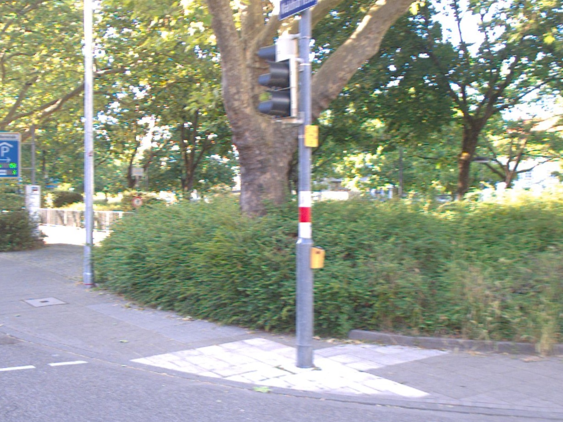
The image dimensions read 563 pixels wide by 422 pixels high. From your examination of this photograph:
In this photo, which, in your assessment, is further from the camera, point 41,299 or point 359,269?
point 41,299

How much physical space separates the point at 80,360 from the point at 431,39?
15.3m

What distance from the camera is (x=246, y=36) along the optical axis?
10657 millimetres

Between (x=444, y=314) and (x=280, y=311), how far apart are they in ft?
6.15

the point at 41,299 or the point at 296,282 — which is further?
the point at 41,299

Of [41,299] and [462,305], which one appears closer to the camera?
[462,305]

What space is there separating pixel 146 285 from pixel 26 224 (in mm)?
13110

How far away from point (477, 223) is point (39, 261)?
11517 mm

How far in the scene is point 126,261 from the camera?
11401 millimetres

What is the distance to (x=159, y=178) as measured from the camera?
203 feet

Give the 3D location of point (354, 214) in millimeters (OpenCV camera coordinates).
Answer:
(1000, 48, 10291)

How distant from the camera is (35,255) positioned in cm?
2068

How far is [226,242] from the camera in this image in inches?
379

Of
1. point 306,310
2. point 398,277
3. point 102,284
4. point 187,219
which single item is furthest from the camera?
point 102,284

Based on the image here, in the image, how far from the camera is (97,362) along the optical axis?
303 inches

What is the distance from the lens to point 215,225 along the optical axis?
32.8 ft

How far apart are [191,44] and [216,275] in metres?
3.19

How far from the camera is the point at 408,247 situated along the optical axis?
9.37m

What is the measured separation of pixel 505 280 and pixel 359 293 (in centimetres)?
167

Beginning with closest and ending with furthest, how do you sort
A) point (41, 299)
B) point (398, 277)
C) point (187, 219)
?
point (398, 277) < point (187, 219) < point (41, 299)

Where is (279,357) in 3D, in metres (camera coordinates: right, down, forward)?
(-0.02, 1.45, 7.70)

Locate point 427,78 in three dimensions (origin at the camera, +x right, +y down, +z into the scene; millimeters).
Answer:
(4015, -3472, 20730)

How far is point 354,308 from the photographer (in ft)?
28.3
